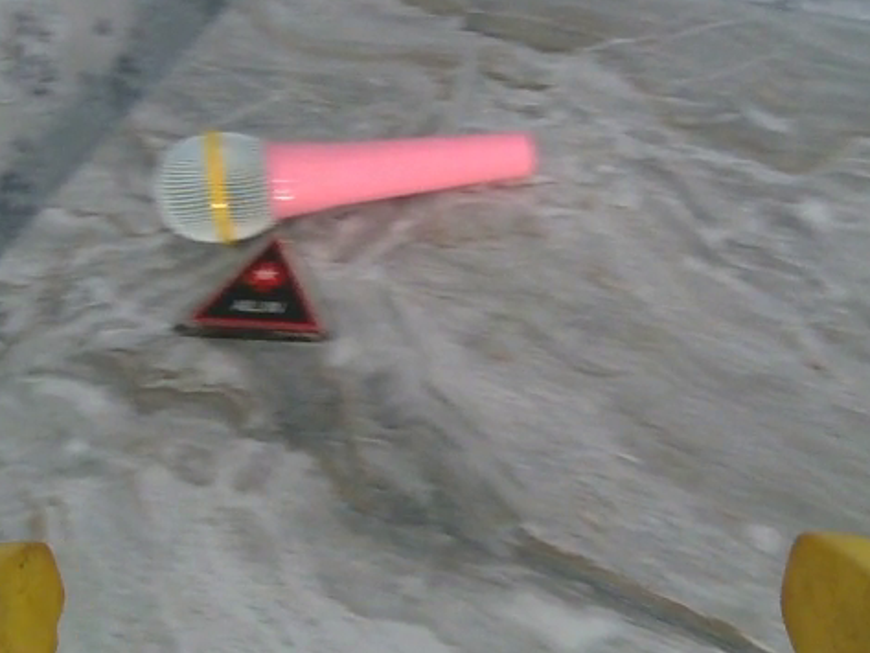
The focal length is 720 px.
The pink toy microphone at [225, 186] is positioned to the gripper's left.
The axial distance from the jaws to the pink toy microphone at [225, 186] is 23.6 cm.
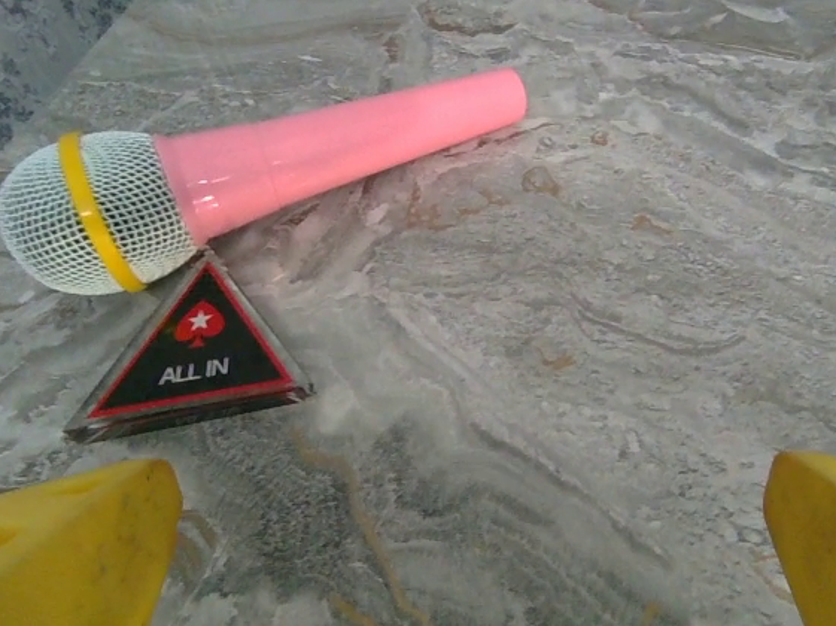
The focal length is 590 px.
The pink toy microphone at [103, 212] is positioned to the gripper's left.
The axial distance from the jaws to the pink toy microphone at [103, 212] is 8.7 cm.
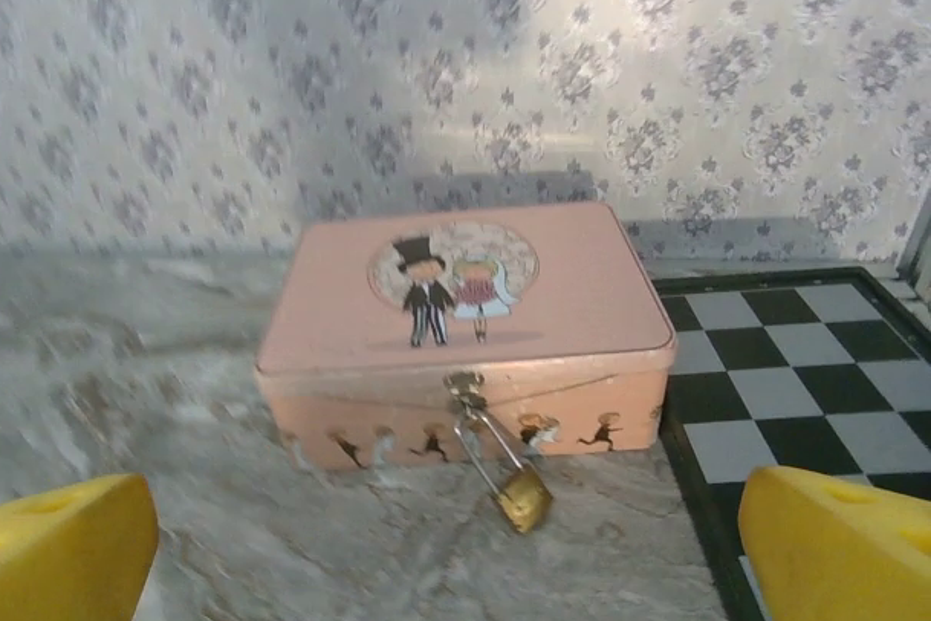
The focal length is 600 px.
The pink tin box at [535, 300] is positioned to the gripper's right.
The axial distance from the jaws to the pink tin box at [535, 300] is 26.2 cm.
